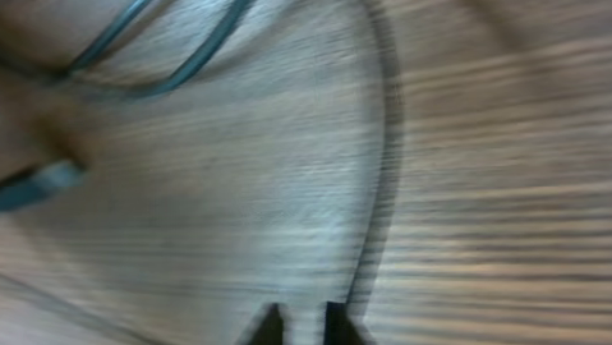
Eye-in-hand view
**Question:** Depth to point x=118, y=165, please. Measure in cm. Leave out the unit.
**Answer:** 16.7

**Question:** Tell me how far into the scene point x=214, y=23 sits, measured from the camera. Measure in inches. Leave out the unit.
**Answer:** 4.7

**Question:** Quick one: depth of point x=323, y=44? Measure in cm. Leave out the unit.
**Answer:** 10.8

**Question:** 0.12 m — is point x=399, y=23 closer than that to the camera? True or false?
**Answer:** True.

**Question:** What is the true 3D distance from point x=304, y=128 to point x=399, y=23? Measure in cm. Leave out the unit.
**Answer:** 4.1

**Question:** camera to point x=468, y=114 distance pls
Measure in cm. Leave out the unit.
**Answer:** 10.3

